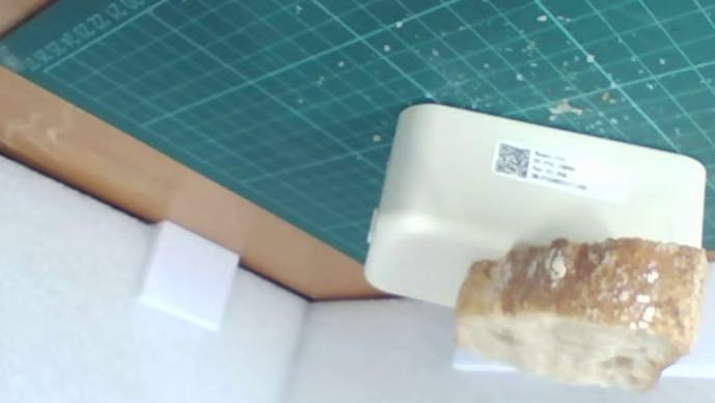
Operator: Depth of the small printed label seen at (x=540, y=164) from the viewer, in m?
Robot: 0.350m
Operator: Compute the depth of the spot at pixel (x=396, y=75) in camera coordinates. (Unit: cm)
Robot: 34.7cm
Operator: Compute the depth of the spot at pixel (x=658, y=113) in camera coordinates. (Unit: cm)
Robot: 33.1cm
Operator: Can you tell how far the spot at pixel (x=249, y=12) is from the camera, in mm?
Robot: 328mm
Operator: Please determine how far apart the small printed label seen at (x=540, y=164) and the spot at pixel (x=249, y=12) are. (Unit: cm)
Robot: 14.4cm
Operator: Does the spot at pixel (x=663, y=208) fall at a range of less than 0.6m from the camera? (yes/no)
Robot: Yes
